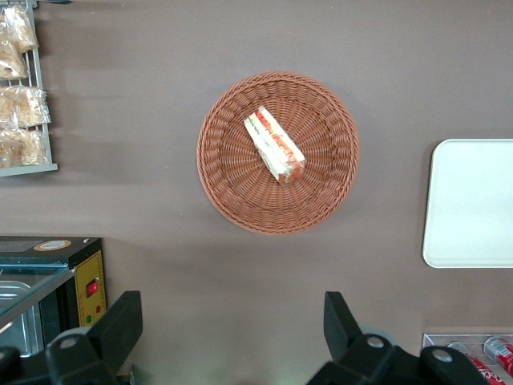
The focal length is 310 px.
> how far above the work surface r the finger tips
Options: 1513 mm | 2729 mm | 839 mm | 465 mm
465 mm
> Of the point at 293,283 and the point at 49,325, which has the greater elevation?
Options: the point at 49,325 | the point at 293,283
the point at 49,325
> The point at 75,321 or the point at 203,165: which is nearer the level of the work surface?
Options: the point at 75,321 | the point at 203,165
the point at 203,165
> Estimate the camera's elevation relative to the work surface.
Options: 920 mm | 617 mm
617 mm
